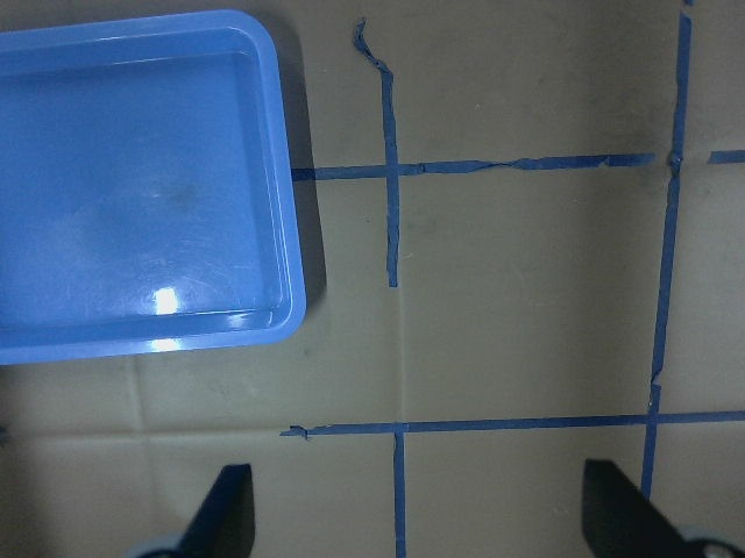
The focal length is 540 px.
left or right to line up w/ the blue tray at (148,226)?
left
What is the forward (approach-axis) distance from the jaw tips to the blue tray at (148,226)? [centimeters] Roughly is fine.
32
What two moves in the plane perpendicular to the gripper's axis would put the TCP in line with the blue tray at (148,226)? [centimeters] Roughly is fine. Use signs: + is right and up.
-21, 7
